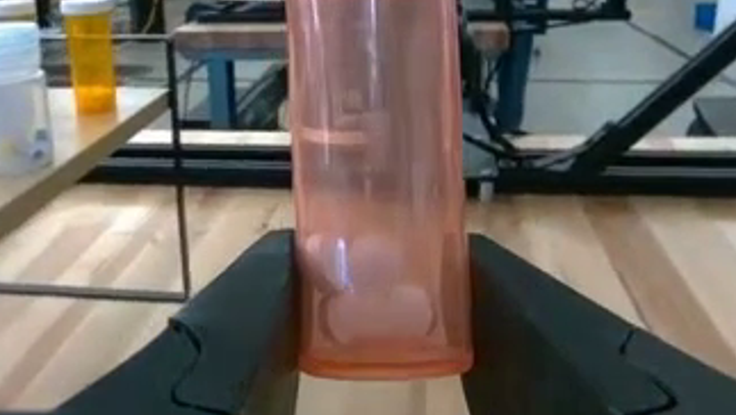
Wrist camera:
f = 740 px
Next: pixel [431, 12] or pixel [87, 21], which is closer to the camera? pixel [431, 12]
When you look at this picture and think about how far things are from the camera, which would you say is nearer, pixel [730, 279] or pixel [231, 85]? pixel [730, 279]
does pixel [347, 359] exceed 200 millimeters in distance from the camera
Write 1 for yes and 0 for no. 0
